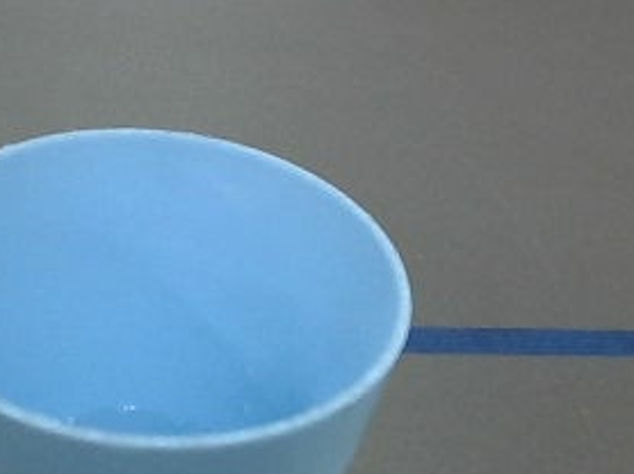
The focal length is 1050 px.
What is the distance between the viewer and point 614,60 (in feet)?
1.448

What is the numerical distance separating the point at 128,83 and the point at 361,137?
83mm

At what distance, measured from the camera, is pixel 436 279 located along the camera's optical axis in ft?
1.001

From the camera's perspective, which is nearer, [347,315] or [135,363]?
[347,315]

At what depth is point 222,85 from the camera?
14.76 inches

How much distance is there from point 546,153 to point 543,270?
0.067m

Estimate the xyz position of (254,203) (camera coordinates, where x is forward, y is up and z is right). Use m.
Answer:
(0.188, 0.006, -0.011)

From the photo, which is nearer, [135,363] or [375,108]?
[135,363]

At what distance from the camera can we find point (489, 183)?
1.153ft

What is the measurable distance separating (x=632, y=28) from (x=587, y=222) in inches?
6.29

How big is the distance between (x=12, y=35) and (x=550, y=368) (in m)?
0.226

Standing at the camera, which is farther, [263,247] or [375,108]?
[375,108]

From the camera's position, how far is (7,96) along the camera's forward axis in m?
0.347

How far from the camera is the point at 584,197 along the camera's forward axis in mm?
353

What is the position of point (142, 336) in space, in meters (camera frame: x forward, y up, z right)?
(0.205, -0.020, -0.034)

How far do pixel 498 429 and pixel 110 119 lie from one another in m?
0.164

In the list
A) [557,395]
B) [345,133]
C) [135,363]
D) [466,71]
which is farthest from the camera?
[466,71]

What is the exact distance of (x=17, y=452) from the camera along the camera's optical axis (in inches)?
5.21

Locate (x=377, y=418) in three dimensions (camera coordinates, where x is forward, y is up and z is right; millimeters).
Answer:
(257, -44, 14)

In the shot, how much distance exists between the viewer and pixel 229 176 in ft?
0.614

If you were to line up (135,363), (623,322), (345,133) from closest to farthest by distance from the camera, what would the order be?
1. (135,363)
2. (623,322)
3. (345,133)

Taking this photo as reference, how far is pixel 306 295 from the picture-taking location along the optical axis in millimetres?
188

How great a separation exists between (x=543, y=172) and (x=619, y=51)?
111 millimetres
